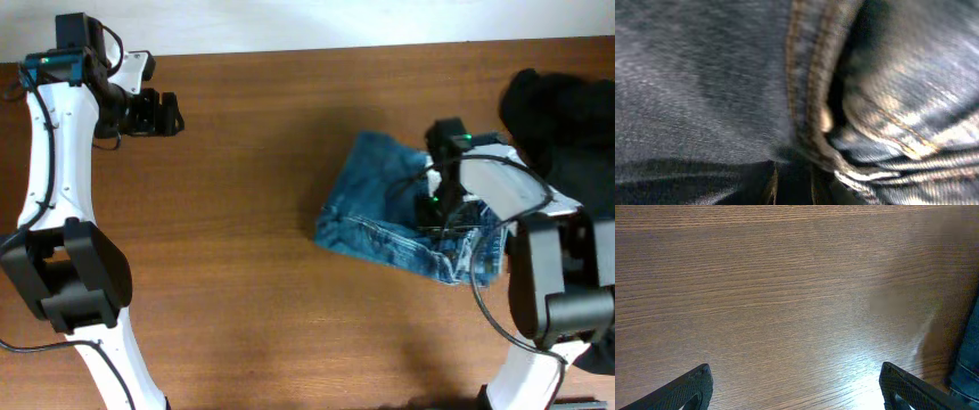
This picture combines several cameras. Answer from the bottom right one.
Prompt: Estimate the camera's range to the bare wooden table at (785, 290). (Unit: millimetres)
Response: 242 millimeters

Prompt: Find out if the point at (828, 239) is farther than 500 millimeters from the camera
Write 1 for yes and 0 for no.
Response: 0

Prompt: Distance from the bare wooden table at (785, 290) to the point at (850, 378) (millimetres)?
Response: 164 millimeters

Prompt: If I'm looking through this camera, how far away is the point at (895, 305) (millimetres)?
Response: 279 millimeters

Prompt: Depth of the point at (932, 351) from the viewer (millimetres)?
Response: 303 millimeters

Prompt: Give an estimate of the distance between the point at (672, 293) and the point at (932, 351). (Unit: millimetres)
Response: 390 millimeters

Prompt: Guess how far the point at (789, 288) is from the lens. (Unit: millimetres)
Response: 243 millimeters

